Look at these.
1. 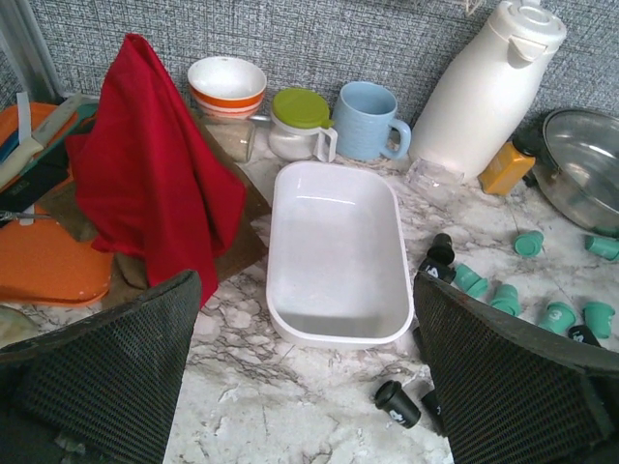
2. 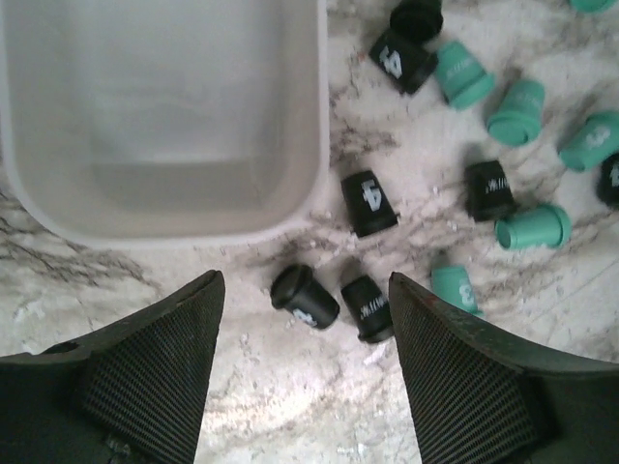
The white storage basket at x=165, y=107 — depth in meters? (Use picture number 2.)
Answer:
0.252 m.
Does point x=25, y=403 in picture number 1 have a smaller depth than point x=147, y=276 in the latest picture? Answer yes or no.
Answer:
Yes.
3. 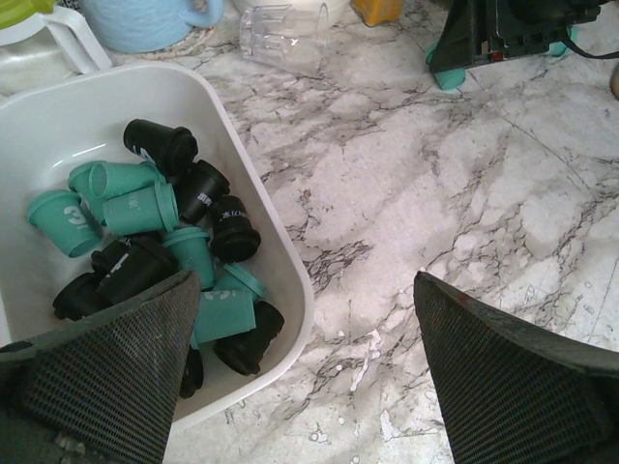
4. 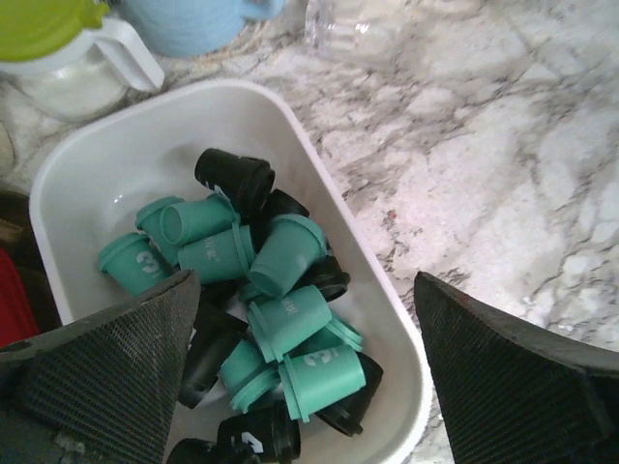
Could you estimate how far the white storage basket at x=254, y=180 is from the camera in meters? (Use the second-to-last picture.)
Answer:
0.246 m.
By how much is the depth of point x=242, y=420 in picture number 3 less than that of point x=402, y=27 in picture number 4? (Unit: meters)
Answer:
0.091 m.
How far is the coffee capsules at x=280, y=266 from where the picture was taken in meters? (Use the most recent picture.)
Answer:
0.203 m.
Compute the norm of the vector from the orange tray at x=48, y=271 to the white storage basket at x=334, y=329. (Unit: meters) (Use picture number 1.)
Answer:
0.332 m.
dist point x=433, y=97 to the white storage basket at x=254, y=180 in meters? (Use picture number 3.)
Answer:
0.237 m.
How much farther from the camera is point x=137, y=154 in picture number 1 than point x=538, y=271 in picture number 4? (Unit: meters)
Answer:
0.131 m.
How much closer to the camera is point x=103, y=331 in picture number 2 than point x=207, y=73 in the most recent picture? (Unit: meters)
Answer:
0.228 m.
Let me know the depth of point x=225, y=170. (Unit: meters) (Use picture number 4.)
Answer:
0.226 m.
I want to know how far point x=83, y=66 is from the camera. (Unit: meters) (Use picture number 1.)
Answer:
0.588 m.
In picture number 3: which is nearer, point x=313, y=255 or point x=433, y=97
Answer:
Point x=313, y=255.
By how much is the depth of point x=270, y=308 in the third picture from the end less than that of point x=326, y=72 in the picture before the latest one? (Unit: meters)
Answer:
0.107 m.
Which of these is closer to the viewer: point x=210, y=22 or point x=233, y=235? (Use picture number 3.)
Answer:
Point x=233, y=235.
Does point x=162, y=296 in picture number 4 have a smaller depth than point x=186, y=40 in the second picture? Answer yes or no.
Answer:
Yes.
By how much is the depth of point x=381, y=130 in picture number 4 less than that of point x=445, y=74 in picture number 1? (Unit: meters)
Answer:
0.239 m.
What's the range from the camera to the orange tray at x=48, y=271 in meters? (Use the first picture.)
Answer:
0.423 m.
